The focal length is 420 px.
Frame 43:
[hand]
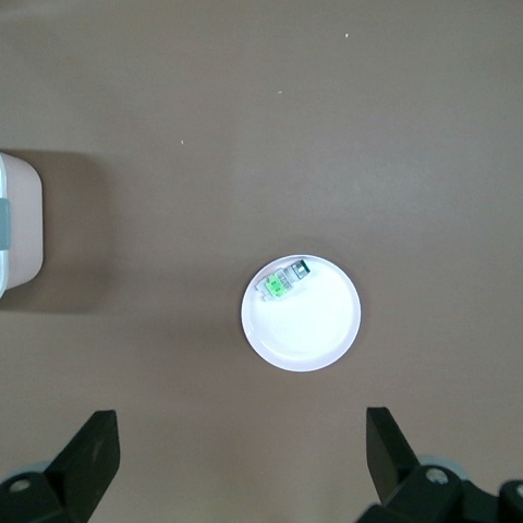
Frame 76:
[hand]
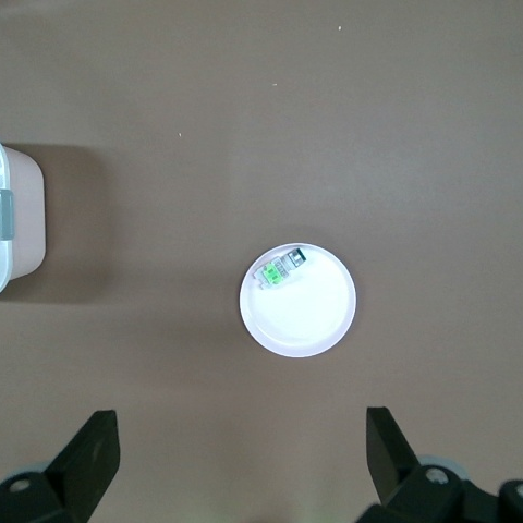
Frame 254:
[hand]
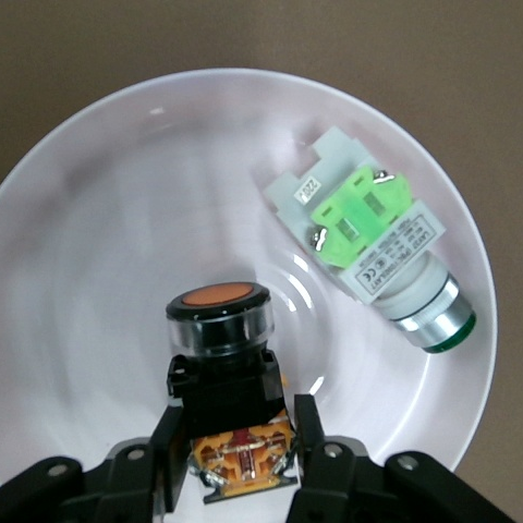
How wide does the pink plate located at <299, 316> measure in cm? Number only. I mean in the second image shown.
18.3

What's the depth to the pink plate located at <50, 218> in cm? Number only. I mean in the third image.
14.0

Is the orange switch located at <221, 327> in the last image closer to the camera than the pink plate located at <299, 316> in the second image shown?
Yes.

